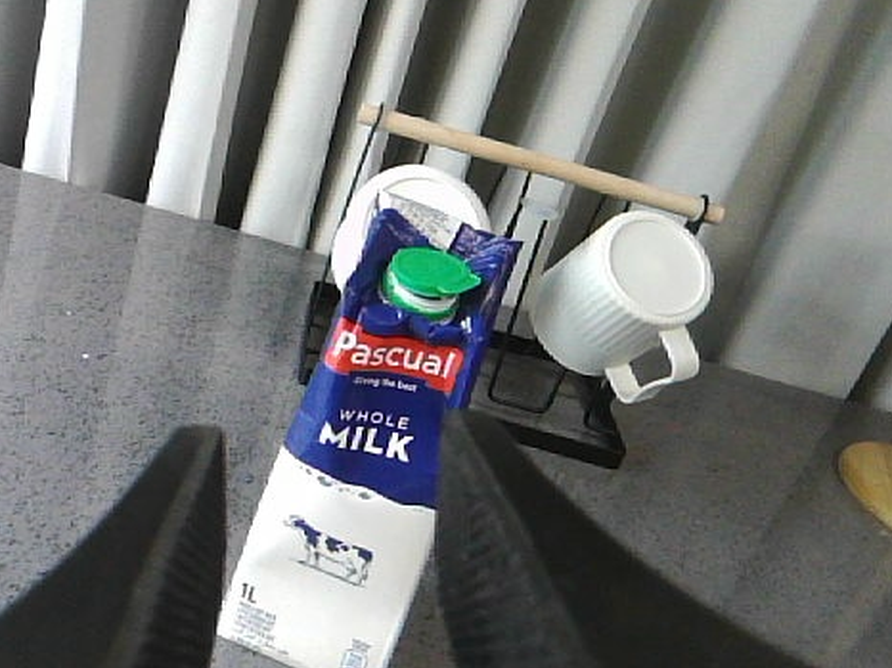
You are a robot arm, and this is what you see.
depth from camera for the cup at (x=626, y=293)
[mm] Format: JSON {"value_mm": 559}
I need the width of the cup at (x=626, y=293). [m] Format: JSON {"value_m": 0.12}
